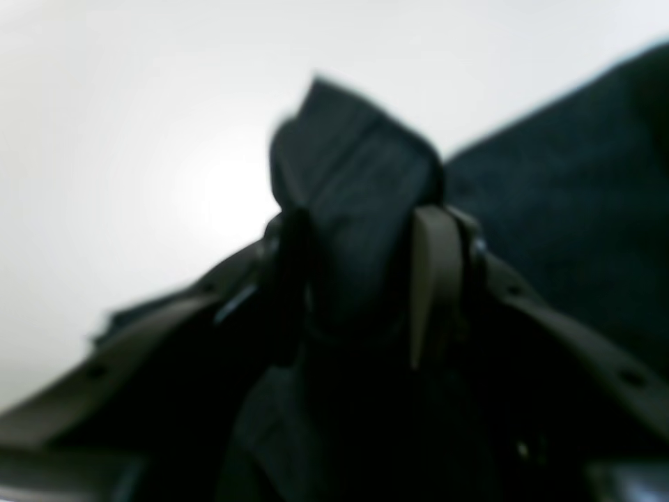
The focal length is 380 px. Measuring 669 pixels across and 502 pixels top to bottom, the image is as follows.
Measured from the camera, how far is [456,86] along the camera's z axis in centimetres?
19.5

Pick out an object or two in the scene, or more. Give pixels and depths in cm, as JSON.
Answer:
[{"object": "white table", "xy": [47, 174], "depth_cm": 24.7}, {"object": "black t-shirt", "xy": [604, 231], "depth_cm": 16.0}]

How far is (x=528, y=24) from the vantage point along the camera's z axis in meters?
0.192

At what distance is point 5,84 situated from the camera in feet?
0.892

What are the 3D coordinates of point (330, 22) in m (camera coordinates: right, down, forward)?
(-0.002, -0.132, 0.221)

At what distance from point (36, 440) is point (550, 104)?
21.5 cm

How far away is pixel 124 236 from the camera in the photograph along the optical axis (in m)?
0.225

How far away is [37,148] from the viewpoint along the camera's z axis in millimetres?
253

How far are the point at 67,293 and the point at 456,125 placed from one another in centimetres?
23.6

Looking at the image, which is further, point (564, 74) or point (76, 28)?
point (76, 28)

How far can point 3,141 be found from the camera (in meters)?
0.261

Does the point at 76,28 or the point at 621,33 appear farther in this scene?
the point at 76,28

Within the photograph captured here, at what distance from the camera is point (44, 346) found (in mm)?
224

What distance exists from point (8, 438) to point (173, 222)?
7.18 inches

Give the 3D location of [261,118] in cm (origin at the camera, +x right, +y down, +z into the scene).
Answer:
(-4.1, -7.5, 21.9)

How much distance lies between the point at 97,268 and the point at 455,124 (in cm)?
21.4

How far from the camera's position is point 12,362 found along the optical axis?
227mm
